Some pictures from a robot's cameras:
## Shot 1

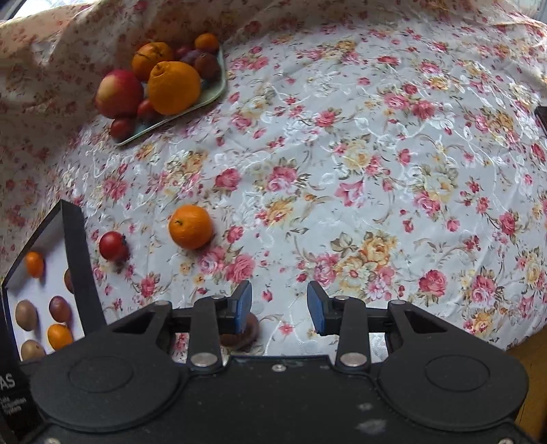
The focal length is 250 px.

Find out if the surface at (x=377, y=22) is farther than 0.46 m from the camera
No
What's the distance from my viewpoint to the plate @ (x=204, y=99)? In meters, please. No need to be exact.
0.28
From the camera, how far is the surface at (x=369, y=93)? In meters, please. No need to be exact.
0.24
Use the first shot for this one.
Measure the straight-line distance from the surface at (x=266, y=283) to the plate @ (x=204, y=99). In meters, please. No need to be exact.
0.23
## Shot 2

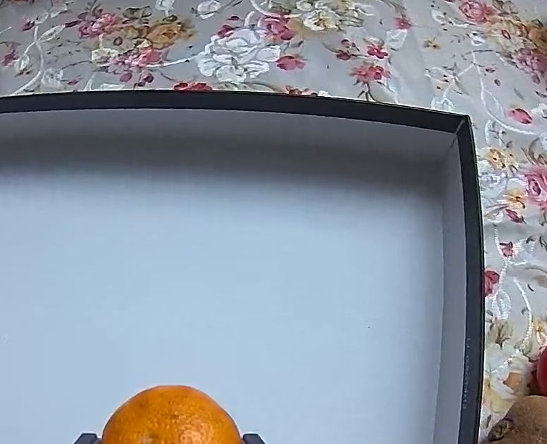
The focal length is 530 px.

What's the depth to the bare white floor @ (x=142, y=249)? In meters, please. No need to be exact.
0.23
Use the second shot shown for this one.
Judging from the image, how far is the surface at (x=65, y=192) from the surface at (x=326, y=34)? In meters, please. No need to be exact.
0.17
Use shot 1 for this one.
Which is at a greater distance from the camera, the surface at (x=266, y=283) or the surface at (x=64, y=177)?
surface at (x=64, y=177)
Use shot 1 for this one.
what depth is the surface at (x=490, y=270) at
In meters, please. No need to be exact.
0.17
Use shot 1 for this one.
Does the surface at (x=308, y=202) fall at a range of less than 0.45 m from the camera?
Yes
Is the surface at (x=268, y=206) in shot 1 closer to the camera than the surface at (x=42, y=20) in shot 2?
Yes
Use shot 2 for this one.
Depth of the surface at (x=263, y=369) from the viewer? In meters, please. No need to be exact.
0.21
